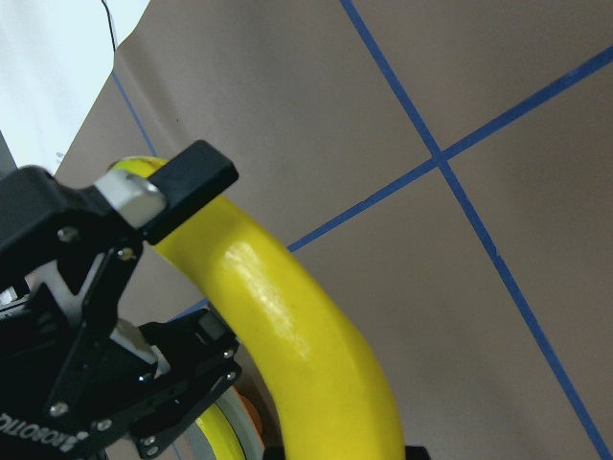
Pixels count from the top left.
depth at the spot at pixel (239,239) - 15 cm
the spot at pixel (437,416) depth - 50 cm
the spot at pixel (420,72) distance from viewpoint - 41 cm
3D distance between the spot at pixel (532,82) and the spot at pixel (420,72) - 10 cm
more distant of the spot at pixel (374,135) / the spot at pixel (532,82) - the spot at pixel (374,135)
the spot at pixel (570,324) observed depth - 39 cm
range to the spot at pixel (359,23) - 44 cm
